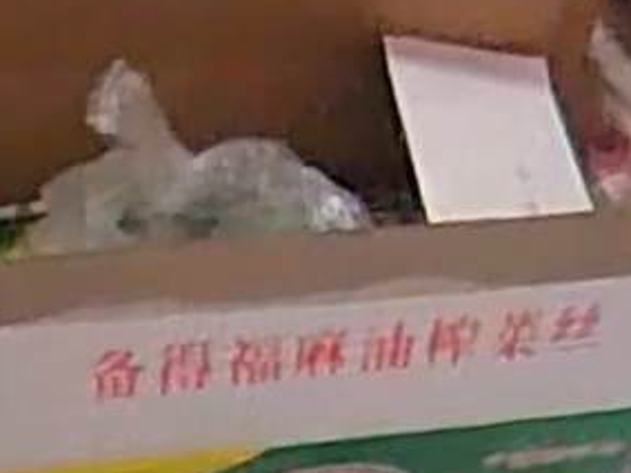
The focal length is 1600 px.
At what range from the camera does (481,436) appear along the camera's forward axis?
724 mm

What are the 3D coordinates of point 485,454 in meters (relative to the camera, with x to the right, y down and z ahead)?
(0.078, 0.100, 0.737)

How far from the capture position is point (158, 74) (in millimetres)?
811

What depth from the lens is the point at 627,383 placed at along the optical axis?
723mm

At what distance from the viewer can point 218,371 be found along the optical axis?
0.658 meters

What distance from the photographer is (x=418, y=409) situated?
2.293ft

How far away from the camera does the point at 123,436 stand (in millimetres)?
659

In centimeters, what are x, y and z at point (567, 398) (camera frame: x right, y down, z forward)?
(11.2, 7.2, 71.8)

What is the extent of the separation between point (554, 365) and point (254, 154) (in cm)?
19.8

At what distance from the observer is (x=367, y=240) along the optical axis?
64.5 cm

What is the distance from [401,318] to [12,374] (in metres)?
0.162

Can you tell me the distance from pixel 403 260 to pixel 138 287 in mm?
109

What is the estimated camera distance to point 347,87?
83.7 cm

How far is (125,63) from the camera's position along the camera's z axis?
0.784 meters

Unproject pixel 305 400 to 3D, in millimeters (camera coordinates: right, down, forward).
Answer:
(-4, 70, 677)

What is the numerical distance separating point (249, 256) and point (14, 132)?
0.230 metres
